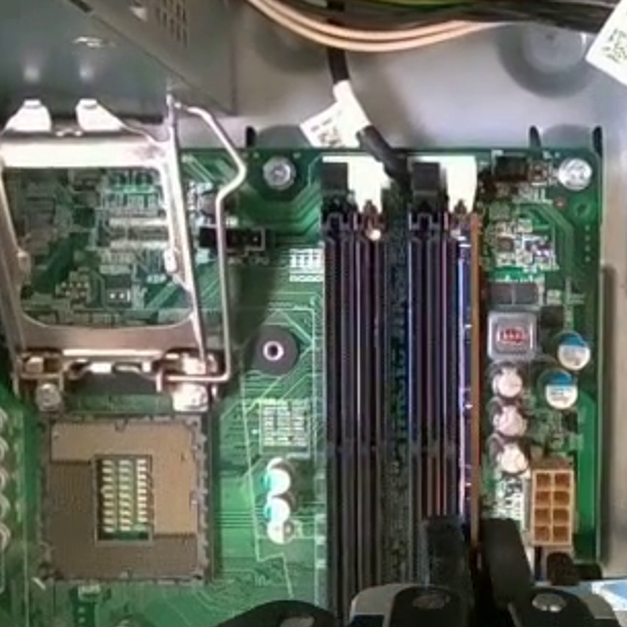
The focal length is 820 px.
(1) Which direction, right or left in the image, do you nudge the ram to move it nearer the open processor socket?
Solution: left
(2) Does nudging the open processor socket toward the right edge of the picture mean closing in on the ram sideways?
Solution: yes
